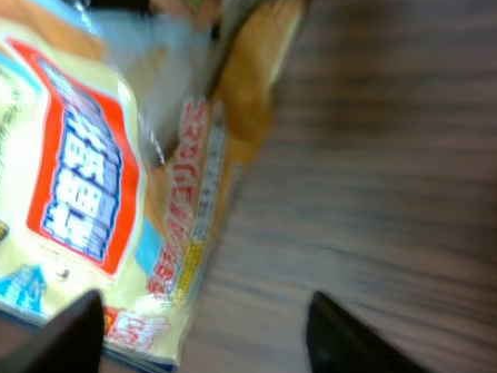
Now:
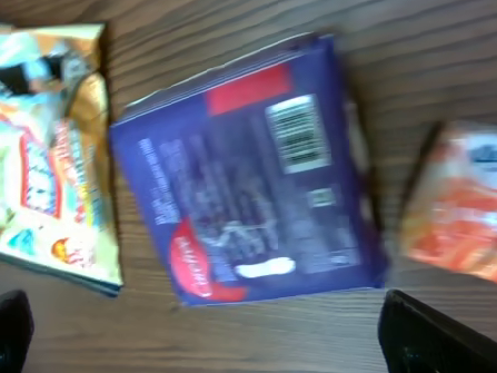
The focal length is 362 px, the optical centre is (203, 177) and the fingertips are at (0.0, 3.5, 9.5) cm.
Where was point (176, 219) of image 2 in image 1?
out of view
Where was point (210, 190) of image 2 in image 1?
out of view
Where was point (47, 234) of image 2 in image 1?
[76, 289]
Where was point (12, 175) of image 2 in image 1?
[18, 166]
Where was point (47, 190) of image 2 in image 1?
[93, 217]
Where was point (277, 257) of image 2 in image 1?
out of view
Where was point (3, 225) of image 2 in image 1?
out of view
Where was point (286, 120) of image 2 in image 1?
out of view
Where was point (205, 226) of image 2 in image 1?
out of view
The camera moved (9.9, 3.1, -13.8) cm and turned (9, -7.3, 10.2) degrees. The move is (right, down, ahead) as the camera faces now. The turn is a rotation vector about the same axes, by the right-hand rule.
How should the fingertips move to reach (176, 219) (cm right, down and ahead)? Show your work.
In image 1: out of view, so can't triangulate
Estimated depth ≈ 19.6 cm
Right of the camera = (x − centre x) × depth ÷ focal length = (176 − 203) × 19.6 ÷ 362 = -1.5 cm
Down from the camera = (y − centre y) × depth ÷ focal length = (219 − 177) × 19.6 ÷ 362 = 2.3 cm
Offset = (right, down, depth) − fingertips = (-1.5, 2.3, 19.6) − (0.0, 3.5, 9.5) = (-1.5, -1.2, 10.1) cm
Between the fingers? no
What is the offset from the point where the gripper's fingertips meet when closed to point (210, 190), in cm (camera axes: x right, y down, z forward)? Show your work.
In image 1: out of view, so can't triangulate
Estimated depth ≈ 18.0 cm
Right of the camera = (x − centre x) × depth ÷ focal length = (210 − 203) × 18.0 ÷ 362 = 0.3 cm
Down from the camera = (y − centre y) × depth ÷ focal length = (190 − 177) × 18.0 ÷ 362 = 0.6 cm
Offset = (right, down, depth) − fingertips = (0.3, 0.6, 18.0) − (0.0, 3.5, 9.5) = (0.3, -2.9, 8.5) cm
Between the fingers? no
